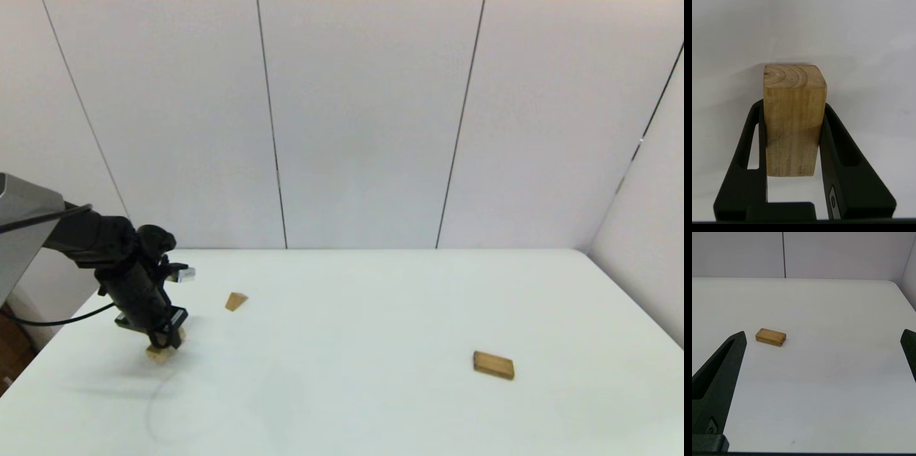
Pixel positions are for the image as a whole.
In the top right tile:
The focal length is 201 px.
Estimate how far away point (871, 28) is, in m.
0.12
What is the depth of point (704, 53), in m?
0.12
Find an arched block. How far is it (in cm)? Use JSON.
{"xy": [792, 124], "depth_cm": 10.6}
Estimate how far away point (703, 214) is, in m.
0.21
